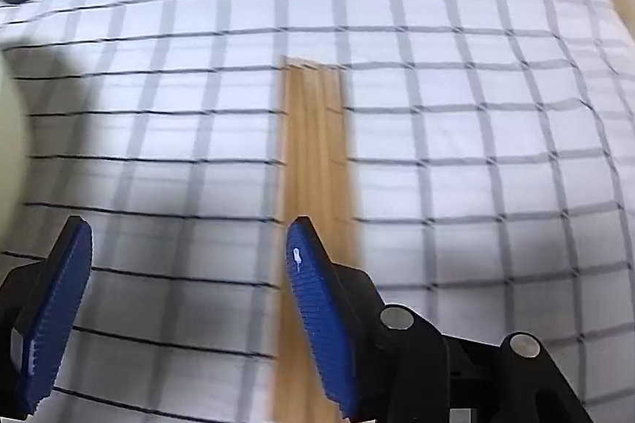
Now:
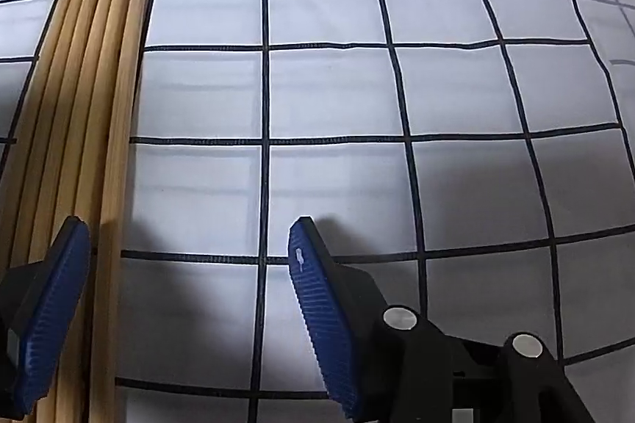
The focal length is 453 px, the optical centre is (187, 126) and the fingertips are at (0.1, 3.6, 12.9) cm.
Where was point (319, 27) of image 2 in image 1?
[451, 148]
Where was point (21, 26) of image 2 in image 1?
[251, 135]
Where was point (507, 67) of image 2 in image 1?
[558, 175]
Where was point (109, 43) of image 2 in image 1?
[327, 155]
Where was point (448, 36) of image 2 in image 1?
[524, 153]
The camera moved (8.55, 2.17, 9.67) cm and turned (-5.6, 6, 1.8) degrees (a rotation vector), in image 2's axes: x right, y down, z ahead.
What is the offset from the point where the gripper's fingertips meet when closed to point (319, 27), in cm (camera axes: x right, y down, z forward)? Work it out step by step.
Match in image 1: (451, 148)
Lens distortion: too large to triangulate
Depth ≈ 16.1 cm
Right of the camera ≈ 4.9 cm
Down from the camera ≈ -3.7 cm
From the fingertips = (right, down, depth) - fingertips = (4.9, -3.7, 16.1) - (0.1, 3.6, 12.9) = (4.8, -7.3, 3.2) cm
Would the fingertips close on that exact spot? no
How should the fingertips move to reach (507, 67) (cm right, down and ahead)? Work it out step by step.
Match in image 1: (558, 175)
Lens distortion: too large to triangulate
Depth ≈ 13.5 cm
Right of the camera ≈ 11.7 cm
Down from the camera ≈ -2.1 cm
From the fingertips = (right, down, depth) - fingertips = (11.7, -2.1, 13.5) - (0.1, 3.6, 12.9) = (11.6, -5.7, 0.6) cm
Would the fingertips close on that exact spot? no
